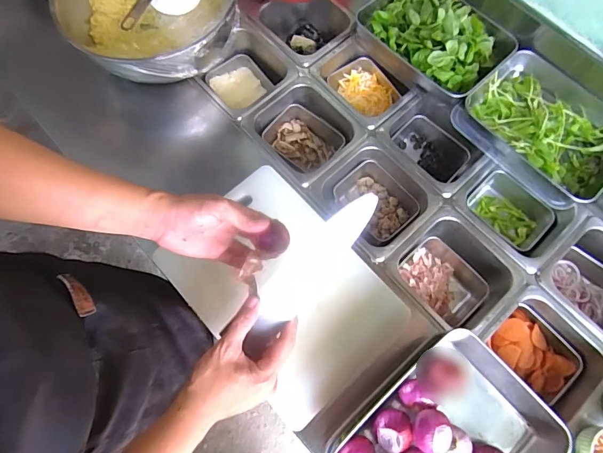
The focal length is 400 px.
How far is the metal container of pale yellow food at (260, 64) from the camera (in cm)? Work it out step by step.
Edge pixels: (273, 45), (219, 107)
Physical span ≈ 16.1 cm
Span in the image = √((273 - 219)² + (107 - 45)²) = 82 px
Depth = focal length × physical span / span in the image = 400 × 16.1 / 82 = 78.5 cm
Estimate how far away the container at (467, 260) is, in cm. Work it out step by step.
Edge pixels: (414, 232), (496, 314)
Physical span ≈ 19.7 cm
Span in the image = √((496 - 414)² + (314 - 232)²) = 116 px
Depth = focal length × physical span / span in the image = 400 × 19.7 / 116 = 67.9 cm
